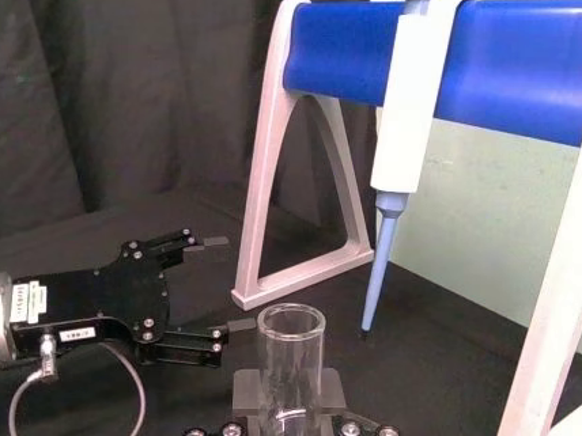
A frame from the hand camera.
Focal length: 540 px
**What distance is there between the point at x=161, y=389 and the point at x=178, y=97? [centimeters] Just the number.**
47.7

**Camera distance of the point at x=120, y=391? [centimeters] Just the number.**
41.3

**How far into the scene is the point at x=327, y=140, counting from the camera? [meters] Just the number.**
0.521

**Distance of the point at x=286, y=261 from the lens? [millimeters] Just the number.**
600

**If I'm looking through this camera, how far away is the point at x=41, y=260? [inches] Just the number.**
24.7

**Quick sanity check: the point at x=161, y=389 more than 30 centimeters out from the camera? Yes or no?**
yes

